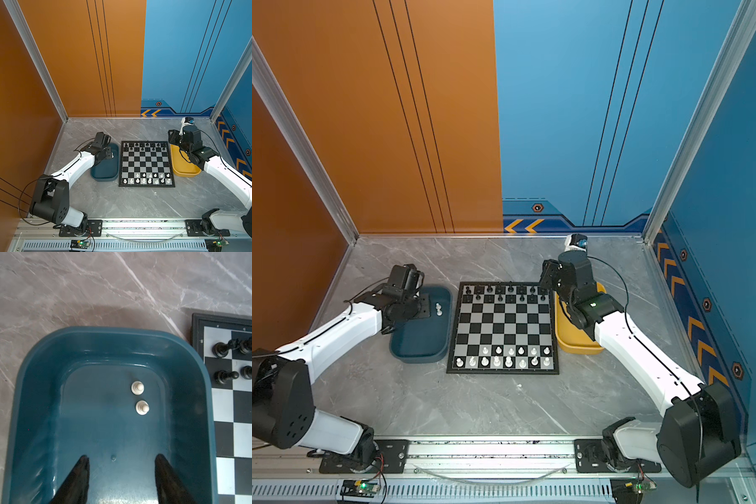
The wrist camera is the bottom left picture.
> How far does the hand have to reach forward to get level with the teal tray located at (32,408)?
5.2cm in the pointing direction.
> sideways offset the teal tray located at (32,408) vs gripper
About 8.1cm left.
